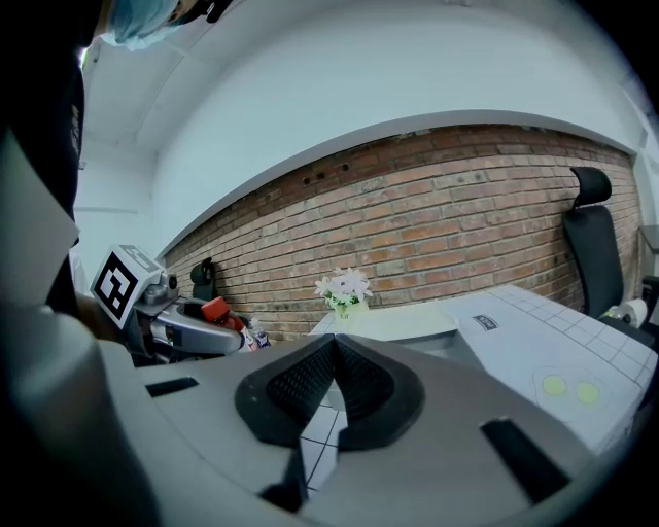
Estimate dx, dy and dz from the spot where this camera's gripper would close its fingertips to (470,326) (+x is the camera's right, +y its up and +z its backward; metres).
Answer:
(0.374, -0.125, -0.210)

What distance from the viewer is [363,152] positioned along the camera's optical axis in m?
0.594

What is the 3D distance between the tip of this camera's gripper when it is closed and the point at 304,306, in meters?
0.691

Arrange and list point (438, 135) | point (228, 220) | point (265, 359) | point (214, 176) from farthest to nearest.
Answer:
point (228, 220), point (214, 176), point (438, 135), point (265, 359)

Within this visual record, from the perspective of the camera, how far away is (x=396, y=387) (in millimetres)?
44

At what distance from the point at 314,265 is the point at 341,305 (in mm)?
288

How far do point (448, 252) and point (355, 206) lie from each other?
0.417 m

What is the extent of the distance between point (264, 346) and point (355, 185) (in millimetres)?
927

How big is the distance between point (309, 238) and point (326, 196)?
20.9cm

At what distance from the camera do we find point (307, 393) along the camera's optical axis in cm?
6.6

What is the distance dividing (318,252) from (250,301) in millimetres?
569

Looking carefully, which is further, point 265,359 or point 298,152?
point 298,152

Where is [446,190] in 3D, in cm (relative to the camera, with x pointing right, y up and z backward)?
(44.6, 27.2, -50.2)

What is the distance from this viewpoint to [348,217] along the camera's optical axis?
2.123ft

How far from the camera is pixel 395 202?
1.888 feet

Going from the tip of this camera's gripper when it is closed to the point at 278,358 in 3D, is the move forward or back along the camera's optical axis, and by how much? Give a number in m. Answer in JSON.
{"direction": "back", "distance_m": 0.042}

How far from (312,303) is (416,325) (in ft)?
1.727

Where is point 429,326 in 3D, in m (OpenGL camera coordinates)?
(0.204, -0.140, -0.281)

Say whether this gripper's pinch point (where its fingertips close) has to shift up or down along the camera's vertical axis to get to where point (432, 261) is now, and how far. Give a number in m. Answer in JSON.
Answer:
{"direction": "up", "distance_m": 0.046}

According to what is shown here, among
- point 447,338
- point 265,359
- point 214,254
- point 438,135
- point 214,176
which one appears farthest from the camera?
point 214,254

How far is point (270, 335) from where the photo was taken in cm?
86.8

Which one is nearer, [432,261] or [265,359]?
[265,359]

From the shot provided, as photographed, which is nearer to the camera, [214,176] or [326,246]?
[326,246]

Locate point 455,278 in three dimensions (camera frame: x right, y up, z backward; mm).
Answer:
(484, -72, -518)

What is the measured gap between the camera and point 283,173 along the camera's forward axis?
67.0cm

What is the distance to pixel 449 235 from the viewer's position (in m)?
0.516

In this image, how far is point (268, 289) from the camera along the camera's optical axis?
834mm
